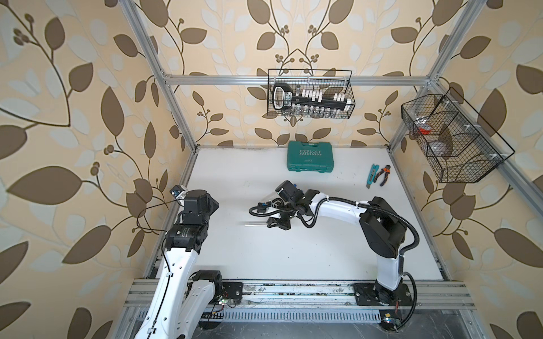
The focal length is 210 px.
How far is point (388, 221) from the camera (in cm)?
53.5
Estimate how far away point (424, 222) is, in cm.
98.5
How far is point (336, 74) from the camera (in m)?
0.925
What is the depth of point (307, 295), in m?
0.764
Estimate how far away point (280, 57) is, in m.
0.873
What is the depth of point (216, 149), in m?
1.222
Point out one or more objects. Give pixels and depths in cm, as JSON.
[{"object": "aluminium frame post", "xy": [431, 80], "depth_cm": 91.0}, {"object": "teal utility knife", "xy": [372, 173], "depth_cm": 109.5}, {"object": "green plastic tool case", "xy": [318, 156], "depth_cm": 112.5}, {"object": "red item in basket", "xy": [425, 128], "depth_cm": 82.1}, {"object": "socket set on holder", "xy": [283, 94], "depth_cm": 84.7}]
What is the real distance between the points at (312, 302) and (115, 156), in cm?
84.5
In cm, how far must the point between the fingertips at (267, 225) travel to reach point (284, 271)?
18.5
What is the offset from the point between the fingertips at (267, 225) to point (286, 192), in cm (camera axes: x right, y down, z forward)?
7.1, -15.1, -13.0
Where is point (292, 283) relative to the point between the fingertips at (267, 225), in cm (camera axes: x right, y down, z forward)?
9.8, 19.7, -7.2
